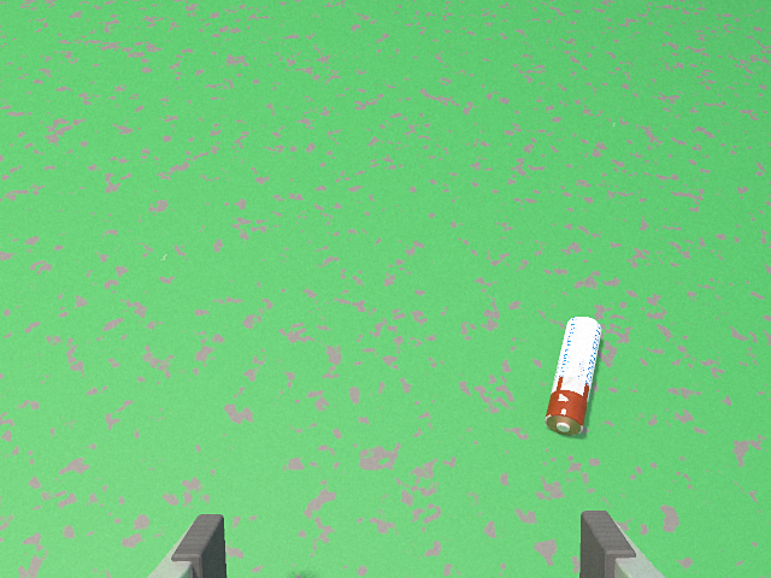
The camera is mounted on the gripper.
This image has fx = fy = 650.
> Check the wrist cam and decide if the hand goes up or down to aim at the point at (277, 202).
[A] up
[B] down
A
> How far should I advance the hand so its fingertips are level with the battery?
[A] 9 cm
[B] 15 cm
A
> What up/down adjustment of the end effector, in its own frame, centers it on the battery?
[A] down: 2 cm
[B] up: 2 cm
B
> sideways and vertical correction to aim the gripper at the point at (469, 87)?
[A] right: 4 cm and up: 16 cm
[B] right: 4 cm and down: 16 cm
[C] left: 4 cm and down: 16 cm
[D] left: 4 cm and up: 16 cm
A
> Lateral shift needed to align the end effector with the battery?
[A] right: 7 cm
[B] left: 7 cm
A
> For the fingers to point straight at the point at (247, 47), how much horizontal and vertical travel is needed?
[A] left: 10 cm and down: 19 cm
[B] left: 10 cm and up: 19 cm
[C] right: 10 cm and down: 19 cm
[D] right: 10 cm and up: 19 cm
B
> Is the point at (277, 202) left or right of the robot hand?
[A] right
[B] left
B
